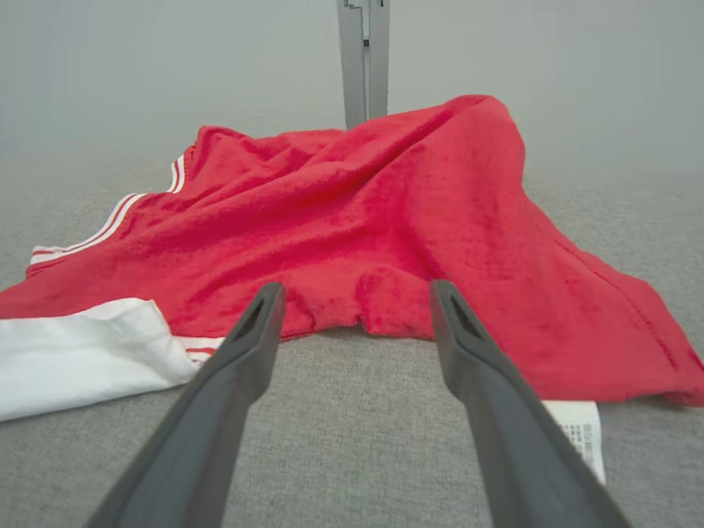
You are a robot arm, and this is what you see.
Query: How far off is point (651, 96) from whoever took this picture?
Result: Around 531 mm.
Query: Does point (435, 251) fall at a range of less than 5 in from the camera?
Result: nope
